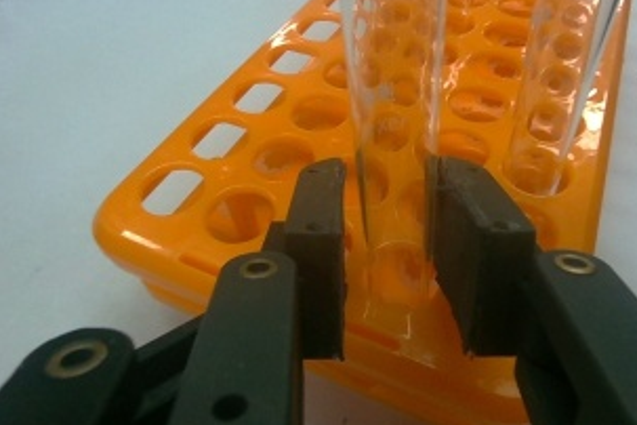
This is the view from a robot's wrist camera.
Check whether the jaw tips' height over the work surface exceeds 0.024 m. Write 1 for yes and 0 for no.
1.
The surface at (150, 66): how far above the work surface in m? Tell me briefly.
Its height is 0.000 m.
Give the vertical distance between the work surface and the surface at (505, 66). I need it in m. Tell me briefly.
Its height is 0.048 m.
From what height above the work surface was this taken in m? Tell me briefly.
The camera is at 0.142 m.
